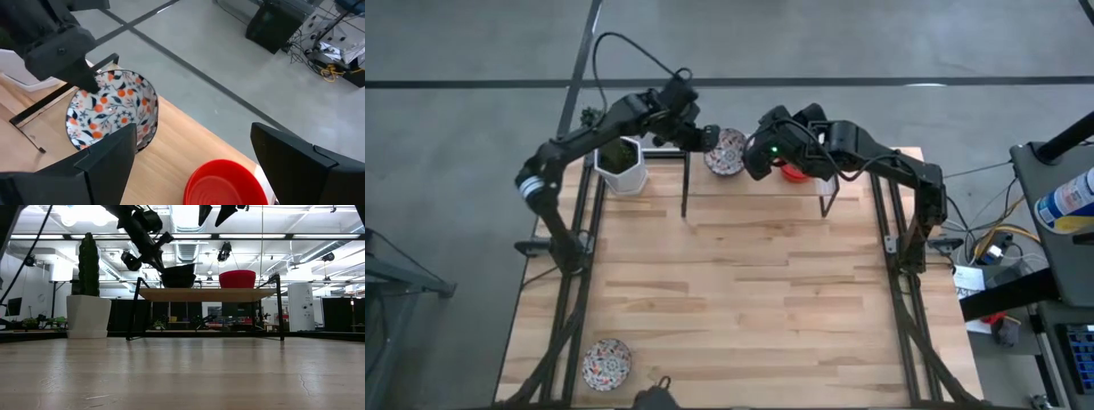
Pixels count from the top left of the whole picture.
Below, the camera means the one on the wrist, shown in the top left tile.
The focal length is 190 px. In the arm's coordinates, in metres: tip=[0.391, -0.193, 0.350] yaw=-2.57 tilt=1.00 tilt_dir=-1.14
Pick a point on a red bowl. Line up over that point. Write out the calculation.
Red bowl: at (224, 182)
Spot straight below the gripper: (159, 195)
Error right in the picture ≈ 0.102 m
Error up in the picture ≈ 0.020 m
Picture right, in the arm's axes = (cos(yaw), sin(yaw)) = (cos(-2.57), sin(-2.57)) = (-0.841, -0.541)
Picture up, in the arm's axes = (-sin(yaw), cos(yaw)) = (0.541, -0.841)
Move = error right · picture right + error up · picture up = 0.102 · (-0.841, -0.541) + 0.020 · (0.541, -0.841) = (-0.075, -0.072) m
New position = tip + move = (0.391, -0.193) + (-0.075, -0.072) = (0.316, -0.265) m
Length of the move = √((-0.075)² + (-0.072)²) = 0.104 m
Lined up before the move (within 0.02 m)? 0.104 ≥ 0.02, so no
